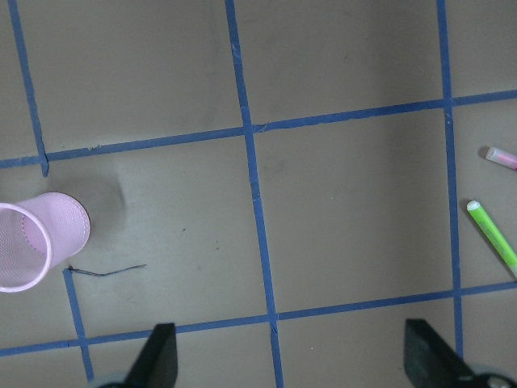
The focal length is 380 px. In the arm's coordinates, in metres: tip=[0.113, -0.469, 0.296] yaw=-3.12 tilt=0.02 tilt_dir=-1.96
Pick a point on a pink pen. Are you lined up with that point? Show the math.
Pink pen: pixel (503, 158)
Going straight down, the gripper lands at: (268, 219)
Offset right in the image: about 0.283 m
Offset up in the image: about 0.069 m
Image right, in the arm's axes = (cos(yaw), sin(yaw)) = (cos(-3.12), sin(-3.12)) = (-1.000, -0.022)
Image up, in the arm's axes = (-sin(yaw), cos(yaw)) = (0.022, -1.000)
Move = offset right * image right + offset up * image up = 0.283 * (-1.000, -0.022) + 0.069 * (0.022, -1.000) = (-0.281, -0.075) m
Target = tip + move = (0.113, -0.469) + (-0.281, -0.075) = (-0.168, -0.544) m
Distance to move = sqrt((-0.281)^2 + (-0.075)^2) = 0.291 m
Lined up (within 0.02 m)? 0.291 >= 0.02, so no
